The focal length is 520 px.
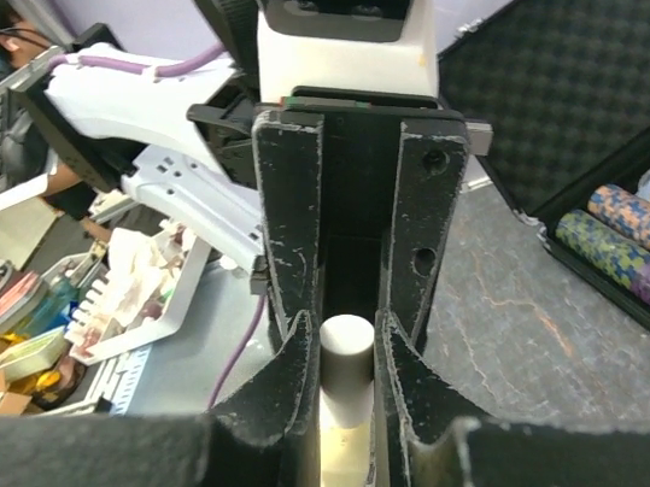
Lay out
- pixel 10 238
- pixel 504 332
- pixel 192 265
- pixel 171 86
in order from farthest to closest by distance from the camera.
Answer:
pixel 10 238, pixel 192 265, pixel 504 332, pixel 171 86

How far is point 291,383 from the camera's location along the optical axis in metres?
0.091

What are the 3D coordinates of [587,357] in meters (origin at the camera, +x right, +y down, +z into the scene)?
(0.242, 0.105, 0.460)

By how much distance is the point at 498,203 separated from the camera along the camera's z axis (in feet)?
2.168

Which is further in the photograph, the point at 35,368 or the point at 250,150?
the point at 35,368

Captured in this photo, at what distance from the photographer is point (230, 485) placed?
1.76 inches

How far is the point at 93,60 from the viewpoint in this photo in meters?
0.404

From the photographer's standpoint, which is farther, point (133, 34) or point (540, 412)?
point (133, 34)

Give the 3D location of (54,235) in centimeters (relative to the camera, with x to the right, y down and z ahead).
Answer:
(-208.6, -5.7, 416.1)

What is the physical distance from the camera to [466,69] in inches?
21.41

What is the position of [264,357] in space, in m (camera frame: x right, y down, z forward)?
(-0.080, 0.154, 0.703)

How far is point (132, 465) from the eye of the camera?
3.3 cm

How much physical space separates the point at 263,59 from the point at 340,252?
0.073 metres

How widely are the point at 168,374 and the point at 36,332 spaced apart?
2.423 meters

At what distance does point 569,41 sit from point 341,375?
541 millimetres

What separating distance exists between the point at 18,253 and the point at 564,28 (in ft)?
15.609

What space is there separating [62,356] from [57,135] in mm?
2479

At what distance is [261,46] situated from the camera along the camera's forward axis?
6.78 inches

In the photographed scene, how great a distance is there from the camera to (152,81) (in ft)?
1.195

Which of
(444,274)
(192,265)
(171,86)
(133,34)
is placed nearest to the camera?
(171,86)

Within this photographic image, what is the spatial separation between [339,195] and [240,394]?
10.7 cm

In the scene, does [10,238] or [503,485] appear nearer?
[503,485]

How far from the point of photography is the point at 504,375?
1.619 ft
